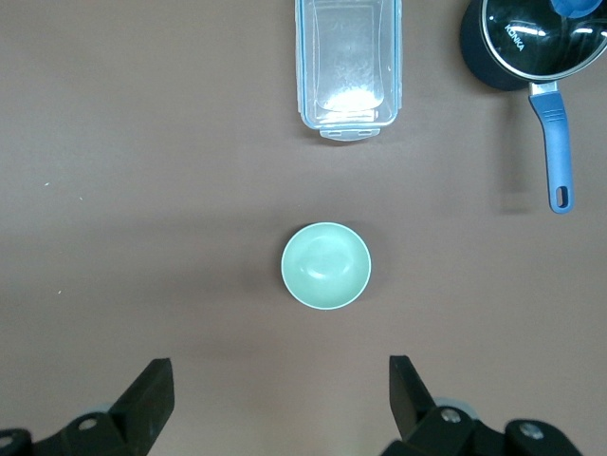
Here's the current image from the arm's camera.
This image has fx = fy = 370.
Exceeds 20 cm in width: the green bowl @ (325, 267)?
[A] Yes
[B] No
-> [B]
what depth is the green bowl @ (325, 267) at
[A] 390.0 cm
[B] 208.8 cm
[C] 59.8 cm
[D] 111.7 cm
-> [C]
